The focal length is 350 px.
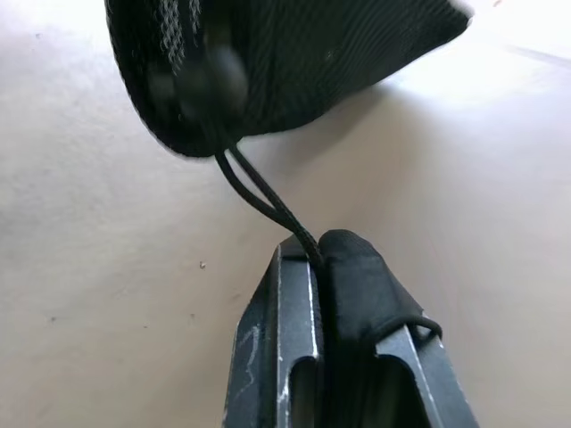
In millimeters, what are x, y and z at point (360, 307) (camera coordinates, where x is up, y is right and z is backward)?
(-16, 14, -62)

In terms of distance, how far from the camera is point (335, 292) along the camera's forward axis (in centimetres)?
6.5

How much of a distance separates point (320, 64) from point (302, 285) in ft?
0.24

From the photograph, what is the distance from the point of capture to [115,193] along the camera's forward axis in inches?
5.85

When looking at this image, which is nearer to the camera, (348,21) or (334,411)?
(334,411)

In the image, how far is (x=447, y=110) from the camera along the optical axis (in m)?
0.17

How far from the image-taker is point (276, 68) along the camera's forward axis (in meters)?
0.10

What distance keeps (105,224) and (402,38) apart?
14.0 centimetres

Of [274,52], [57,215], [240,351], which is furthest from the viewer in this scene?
[57,215]

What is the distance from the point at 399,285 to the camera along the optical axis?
68 mm

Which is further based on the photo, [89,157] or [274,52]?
[89,157]

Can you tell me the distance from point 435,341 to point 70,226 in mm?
138

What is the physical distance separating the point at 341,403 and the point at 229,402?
20 millimetres

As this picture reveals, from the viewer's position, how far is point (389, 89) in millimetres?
184

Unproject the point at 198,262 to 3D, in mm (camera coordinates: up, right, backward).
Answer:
(-16, -28, -118)

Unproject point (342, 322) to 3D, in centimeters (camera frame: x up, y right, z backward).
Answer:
(-1.9, 1.0, -6.1)

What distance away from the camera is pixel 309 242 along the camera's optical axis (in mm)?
74

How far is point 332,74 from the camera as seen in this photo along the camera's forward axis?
11.9 cm

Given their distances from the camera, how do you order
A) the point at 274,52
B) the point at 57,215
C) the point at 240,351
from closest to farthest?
1. the point at 240,351
2. the point at 274,52
3. the point at 57,215

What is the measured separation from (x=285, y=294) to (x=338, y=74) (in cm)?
8.9

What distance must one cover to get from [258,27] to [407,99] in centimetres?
11.7

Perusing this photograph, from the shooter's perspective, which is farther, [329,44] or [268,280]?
[329,44]

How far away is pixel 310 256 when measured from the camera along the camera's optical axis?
0.238 ft
